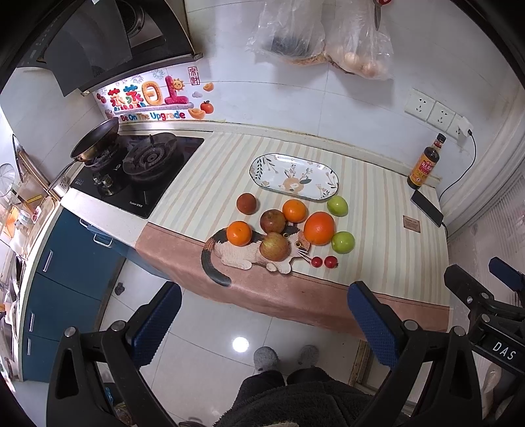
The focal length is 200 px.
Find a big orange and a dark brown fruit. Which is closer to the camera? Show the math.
Big orange: pixel (319, 228), depth: about 47.2 cm
Dark brown fruit: pixel (246, 204), depth: about 53.3 cm
Comparison: 47.2 < 53.3
Closer: big orange
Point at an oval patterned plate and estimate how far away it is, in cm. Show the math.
Location: (293, 177)
Opposite edges: (250, 165), (338, 187)
Size in pixels = sqrt((338 - 250)^2 + (187 - 165)^2) = 91 px
Real size: about 28.6 cm
Depth = focal length * real size / size in pixels = 200 * 28.6 / 91 = 62.9 cm
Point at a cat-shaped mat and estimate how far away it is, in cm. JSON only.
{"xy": [252, 253], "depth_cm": 50.9}
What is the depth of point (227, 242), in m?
0.524
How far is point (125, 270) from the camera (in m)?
1.276
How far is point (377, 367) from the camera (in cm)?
86.6
